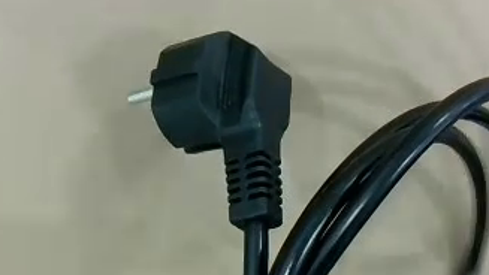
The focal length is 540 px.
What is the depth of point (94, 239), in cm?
22.4
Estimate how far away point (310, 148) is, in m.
0.21
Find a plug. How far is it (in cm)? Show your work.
Pixel: (220, 96)
Edge pixels: (173, 45), (280, 174)
Size in the image = sqrt((280 - 173)^2 + (174 - 45)^2) = 168 px
Physical size ≈ 4.9 cm
Depth = focal length * physical size / size in the image = 540 * 4.9 / 168 = 15.8 cm
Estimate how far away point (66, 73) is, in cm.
20.4
